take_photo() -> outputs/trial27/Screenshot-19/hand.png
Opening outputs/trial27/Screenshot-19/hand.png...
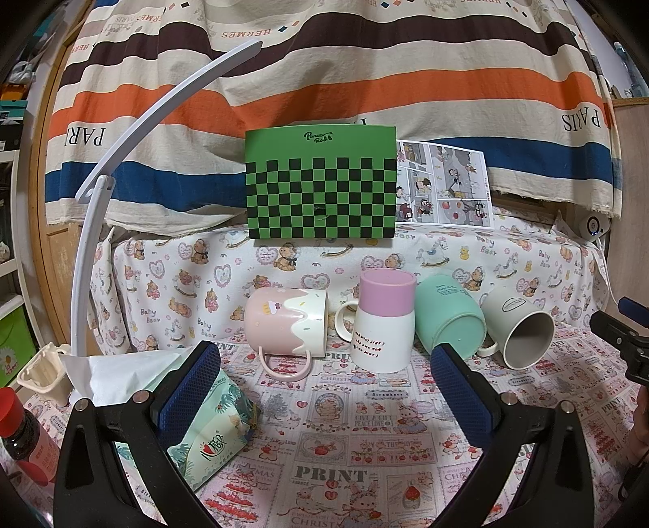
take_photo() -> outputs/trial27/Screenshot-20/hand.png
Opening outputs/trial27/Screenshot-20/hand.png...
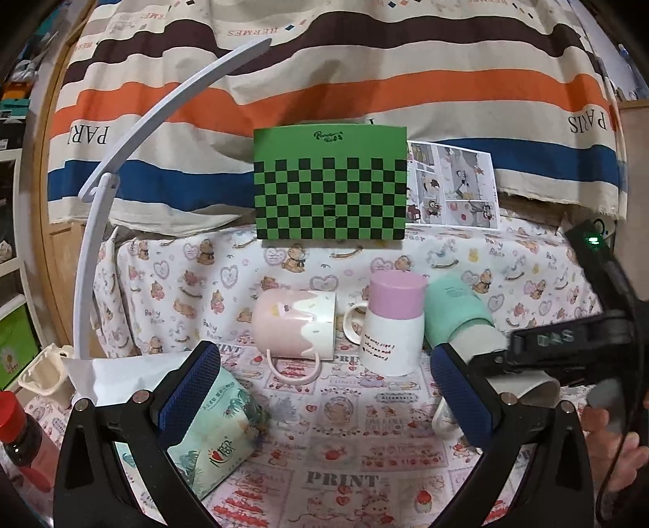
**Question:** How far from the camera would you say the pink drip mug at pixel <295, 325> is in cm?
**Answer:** 25.8 cm

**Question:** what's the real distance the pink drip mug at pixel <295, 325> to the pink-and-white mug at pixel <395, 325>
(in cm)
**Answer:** 10.4 cm

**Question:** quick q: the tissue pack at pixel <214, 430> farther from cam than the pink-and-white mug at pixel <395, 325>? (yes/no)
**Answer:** no

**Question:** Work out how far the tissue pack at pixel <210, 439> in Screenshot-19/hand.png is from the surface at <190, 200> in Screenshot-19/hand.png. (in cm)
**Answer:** 32.3 cm

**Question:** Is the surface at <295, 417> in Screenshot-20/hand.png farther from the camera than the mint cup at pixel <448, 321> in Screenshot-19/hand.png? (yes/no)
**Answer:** no

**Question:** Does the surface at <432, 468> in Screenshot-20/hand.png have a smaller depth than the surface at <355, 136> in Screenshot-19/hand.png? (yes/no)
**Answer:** yes

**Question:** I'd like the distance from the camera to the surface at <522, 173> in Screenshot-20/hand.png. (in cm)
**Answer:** 32.7 cm

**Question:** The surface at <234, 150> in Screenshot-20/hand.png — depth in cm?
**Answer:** 32.1 cm

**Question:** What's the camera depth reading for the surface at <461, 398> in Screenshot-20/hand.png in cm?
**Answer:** 7.3 cm

